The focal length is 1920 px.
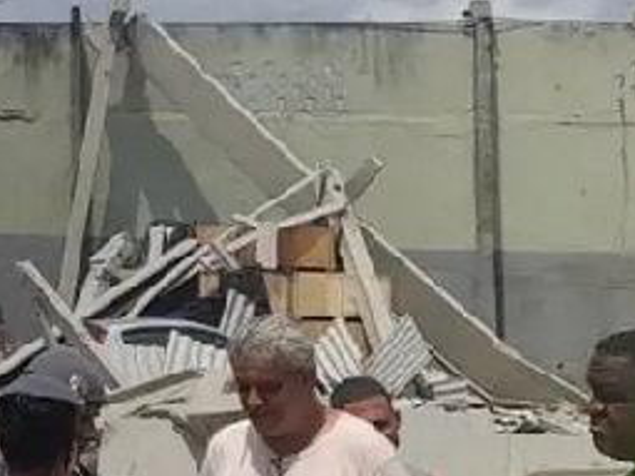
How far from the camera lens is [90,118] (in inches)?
1020

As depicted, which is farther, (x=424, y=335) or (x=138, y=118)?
(x=138, y=118)

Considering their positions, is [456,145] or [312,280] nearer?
[312,280]

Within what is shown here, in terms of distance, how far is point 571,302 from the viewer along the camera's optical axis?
27.4m

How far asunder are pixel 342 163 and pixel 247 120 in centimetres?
240

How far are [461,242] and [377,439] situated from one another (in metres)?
23.0

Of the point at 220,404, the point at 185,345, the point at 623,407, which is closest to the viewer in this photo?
the point at 623,407

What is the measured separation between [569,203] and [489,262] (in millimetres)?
1392

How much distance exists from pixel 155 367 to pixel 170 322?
293cm

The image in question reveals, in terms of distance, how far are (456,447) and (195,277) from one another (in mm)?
9365

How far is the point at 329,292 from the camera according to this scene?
21782 millimetres

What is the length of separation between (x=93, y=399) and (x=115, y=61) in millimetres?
22260

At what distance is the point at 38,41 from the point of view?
26.5 metres

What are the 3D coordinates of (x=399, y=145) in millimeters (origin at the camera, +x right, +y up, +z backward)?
(1128, 1290, -27276)

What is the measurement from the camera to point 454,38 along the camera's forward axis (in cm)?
2731

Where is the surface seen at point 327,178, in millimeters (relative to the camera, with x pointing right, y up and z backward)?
(110, 704, -22864)

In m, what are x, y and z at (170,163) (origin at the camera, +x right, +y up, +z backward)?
(-2.03, 1.03, -26.81)

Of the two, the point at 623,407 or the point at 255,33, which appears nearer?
the point at 623,407

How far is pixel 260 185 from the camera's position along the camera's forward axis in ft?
85.2

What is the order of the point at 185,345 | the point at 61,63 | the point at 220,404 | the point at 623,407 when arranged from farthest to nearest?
the point at 61,63 > the point at 185,345 > the point at 220,404 > the point at 623,407

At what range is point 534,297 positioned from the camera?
2748cm

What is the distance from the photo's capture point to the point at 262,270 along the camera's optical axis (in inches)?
866

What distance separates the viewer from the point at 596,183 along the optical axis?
1082 inches
